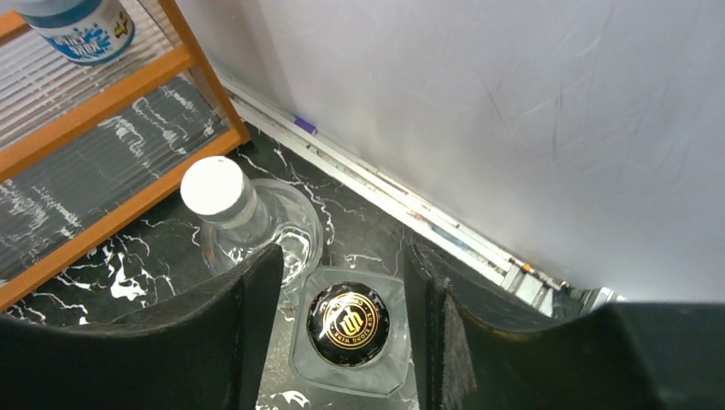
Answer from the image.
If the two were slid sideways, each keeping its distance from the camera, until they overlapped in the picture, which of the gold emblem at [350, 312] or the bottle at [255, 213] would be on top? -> the gold emblem
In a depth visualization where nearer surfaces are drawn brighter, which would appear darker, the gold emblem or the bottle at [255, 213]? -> the bottle
